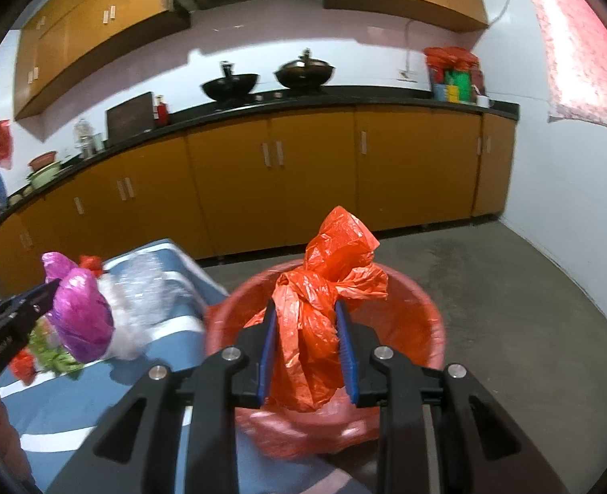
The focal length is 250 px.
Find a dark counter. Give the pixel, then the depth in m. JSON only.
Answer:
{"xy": [269, 102], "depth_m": 0.930}

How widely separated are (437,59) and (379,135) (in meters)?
0.97

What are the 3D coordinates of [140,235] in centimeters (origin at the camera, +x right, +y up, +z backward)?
(-88.5, 6.3, -112.1)

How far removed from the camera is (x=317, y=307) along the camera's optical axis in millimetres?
119

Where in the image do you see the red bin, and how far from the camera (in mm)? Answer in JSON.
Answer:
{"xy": [429, 330], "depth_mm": 246}

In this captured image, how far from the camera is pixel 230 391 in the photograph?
6.2 cm

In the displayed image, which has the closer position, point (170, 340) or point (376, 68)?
point (170, 340)

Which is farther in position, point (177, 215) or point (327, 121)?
point (177, 215)

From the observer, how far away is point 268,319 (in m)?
0.10

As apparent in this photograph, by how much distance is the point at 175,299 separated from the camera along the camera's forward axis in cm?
32.7

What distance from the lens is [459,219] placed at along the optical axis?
1.40 metres

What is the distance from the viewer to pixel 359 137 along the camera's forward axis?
40.41 inches

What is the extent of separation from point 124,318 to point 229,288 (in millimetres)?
915

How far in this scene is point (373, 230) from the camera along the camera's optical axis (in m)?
1.30

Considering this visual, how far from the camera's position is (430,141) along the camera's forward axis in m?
1.05

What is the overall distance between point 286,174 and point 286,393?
41.66 inches

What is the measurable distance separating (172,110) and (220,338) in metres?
1.63

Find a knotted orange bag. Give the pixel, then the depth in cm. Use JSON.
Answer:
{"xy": [325, 306], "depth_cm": 12.1}

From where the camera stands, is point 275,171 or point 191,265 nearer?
point 191,265

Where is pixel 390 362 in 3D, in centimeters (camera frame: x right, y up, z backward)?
(2.8, -3.7, -7.0)
